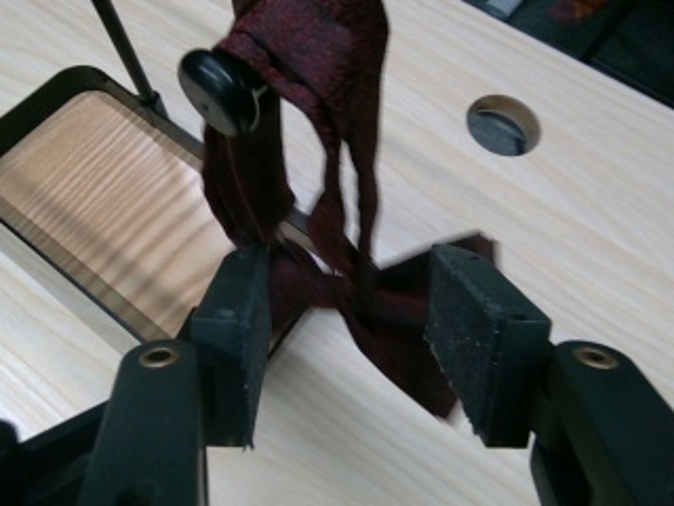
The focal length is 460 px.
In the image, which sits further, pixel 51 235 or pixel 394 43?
pixel 394 43

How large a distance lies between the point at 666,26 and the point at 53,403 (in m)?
1.531

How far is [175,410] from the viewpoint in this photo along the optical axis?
5.9 cm

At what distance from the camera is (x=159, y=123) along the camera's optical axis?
0.859 feet

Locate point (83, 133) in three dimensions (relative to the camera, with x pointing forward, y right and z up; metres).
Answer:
(0.263, -0.151, 0.071)

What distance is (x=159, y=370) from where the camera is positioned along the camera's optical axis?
6.7 centimetres

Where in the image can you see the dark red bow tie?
[329, 211]

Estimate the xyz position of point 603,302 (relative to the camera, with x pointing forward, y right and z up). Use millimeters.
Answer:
(264, 149, -28)

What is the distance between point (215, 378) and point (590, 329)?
24.3cm

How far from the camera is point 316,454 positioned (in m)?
0.220

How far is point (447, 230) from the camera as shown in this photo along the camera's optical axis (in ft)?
0.895

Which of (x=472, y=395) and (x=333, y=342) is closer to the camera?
(x=472, y=395)

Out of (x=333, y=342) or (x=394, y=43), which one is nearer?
(x=333, y=342)

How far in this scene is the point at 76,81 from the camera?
265 millimetres

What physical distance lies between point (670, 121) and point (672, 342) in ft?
0.513

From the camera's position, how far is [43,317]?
0.232 metres

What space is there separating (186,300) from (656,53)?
53.93 inches

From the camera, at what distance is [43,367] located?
222 mm
